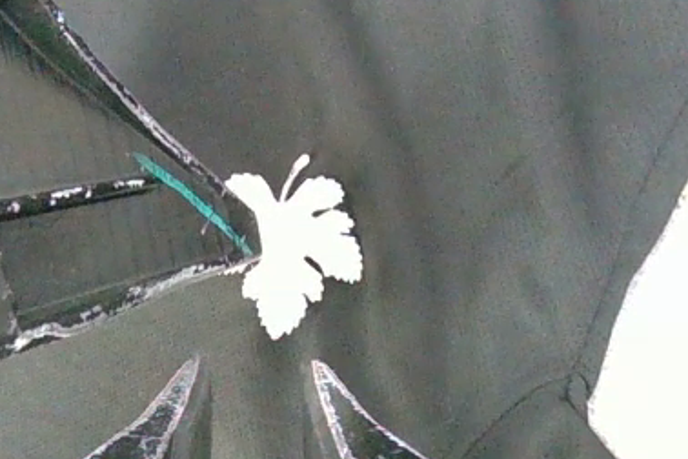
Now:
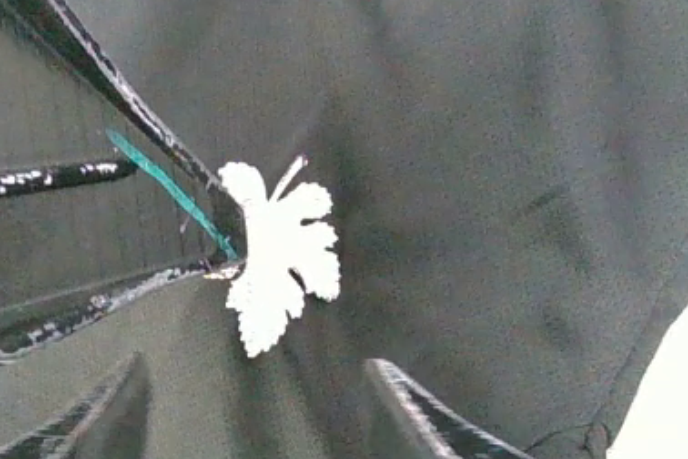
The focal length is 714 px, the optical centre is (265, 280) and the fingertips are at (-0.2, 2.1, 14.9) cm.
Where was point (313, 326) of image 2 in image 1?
[335, 307]
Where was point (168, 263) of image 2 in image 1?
[193, 260]
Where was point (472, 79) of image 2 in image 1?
[439, 68]
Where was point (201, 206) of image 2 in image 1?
[218, 212]
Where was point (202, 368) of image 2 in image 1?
[230, 352]
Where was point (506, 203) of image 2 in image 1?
[480, 177]
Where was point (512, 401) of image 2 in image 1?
[499, 361]
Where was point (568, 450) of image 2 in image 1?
[550, 403]
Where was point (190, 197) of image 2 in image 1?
[208, 205]
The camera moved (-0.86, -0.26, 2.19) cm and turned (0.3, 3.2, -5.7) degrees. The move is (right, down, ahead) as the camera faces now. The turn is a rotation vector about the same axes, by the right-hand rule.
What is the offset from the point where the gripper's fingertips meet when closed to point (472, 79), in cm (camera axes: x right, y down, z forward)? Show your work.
Match in image 1: (439, 68)
Lens distortion: small
Without the rotation = (439, 68) rotated by (-0.3, -3.2, 5.7) degrees = (417, 91)
Parallax in x = 417 − 472 = -55 px
Pixels from centre = 417 − 265 = 152 px
Depth = (focal length × move right − pixels from centre × move ahead) ÷ parallax = (714 × (-0.86) − 152 × 2.19) ÷ (-55) = (-614.04 − 332.88) ÷ (-55) = -946.92 ÷ (-55) = 17.2 cm
Right of the camera = (x − centre x) × depth ÷ focal length = (472 − 265) × 17.2 ÷ 714 = 5.0 cm
Down from the camera = (y − centre y) × depth ÷ focal length = (79 − 280) × 17.2 ÷ 714 = -4.8 cm
Offset = (right, down, depth) − fingertips = (5.0, -4.8, 17.2) − (-0.2, 2.1, 14.9) = (5.2, -6.9, 2.3) cm
Is that point where the fingertips would close? no
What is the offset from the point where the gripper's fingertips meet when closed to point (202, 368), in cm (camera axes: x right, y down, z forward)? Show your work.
Match in image 1: (230, 352)
Lens distortion: small, but there's too little parallax to triangulate reliably
Estimated depth ≈ 17.9 cm
Right of the camera = (x − centre x) × depth ÷ focal length = (202 − 265) × 17.9 ÷ 714 = -1.6 cm
Down from the camera = (y − centre y) × depth ÷ focal length = (368 − 280) × 17.9 ÷ 714 = 2.2 cm
Offset = (right, down, depth) − fingertips = (-1.6, 2.2, 17.9) − (-0.2, 2.1, 14.9) = (-1.4, 0.1, 3.0) cm
Is that point where the fingertips would close? no
